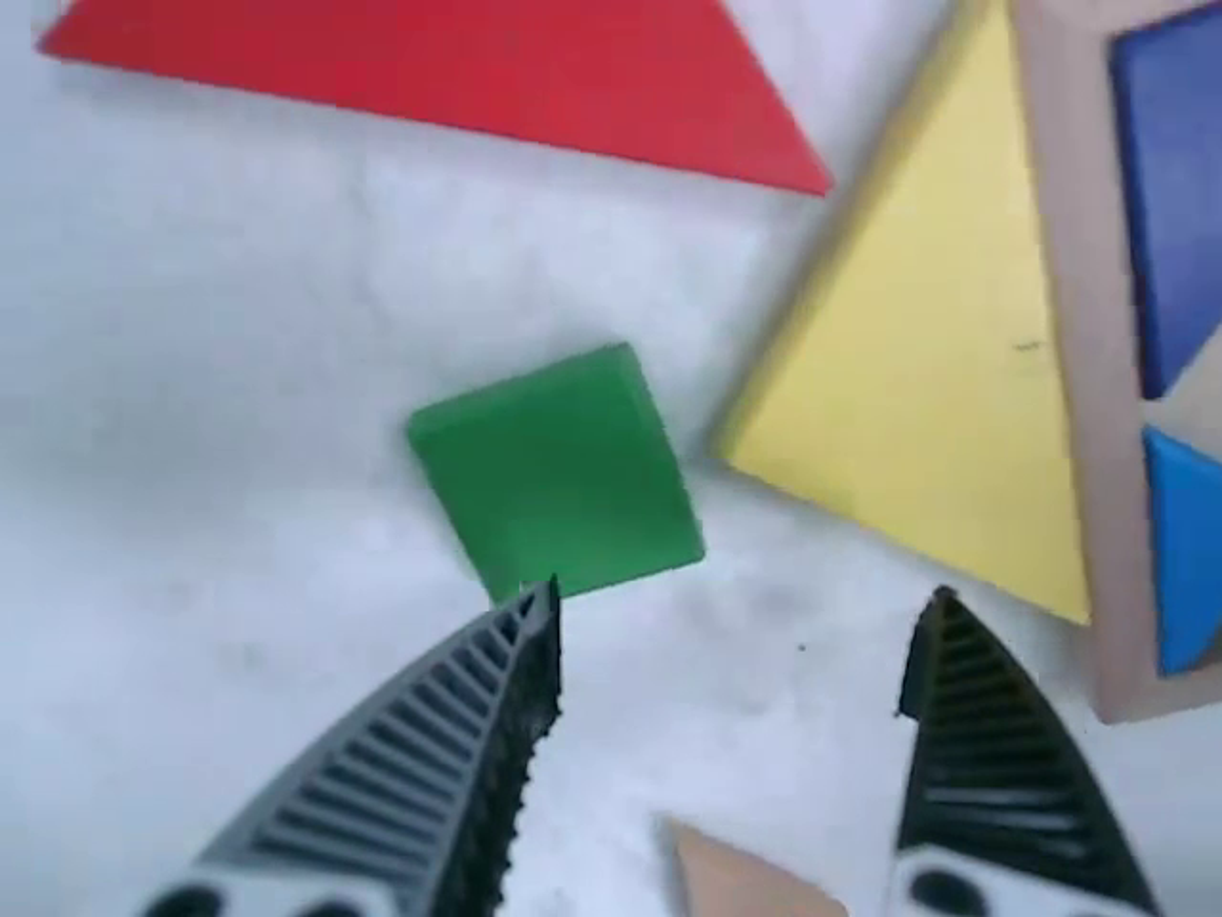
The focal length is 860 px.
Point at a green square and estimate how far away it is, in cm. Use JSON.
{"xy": [556, 476], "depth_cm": 12.7}
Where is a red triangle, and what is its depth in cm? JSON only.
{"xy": [440, 69], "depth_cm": 10.1}
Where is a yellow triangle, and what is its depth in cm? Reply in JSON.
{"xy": [927, 402], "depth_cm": 12.0}
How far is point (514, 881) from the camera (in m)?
0.181
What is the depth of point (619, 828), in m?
0.173
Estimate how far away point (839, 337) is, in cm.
11.6
